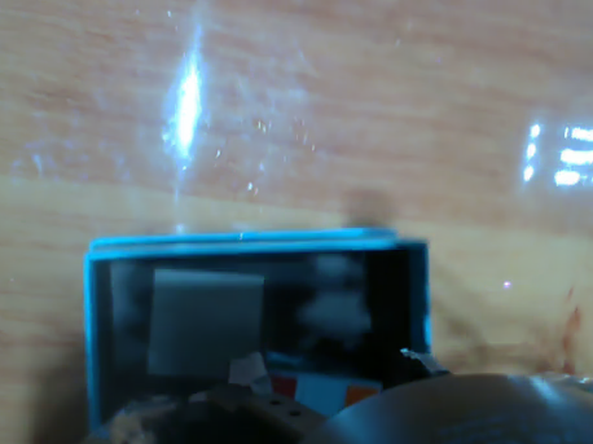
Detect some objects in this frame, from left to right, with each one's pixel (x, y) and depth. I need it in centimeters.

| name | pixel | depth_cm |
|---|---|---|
| blue open box | [168, 315] | 26.0 |
| red block | [286, 386] | 26.0 |
| orange block | [355, 394] | 26.0 |

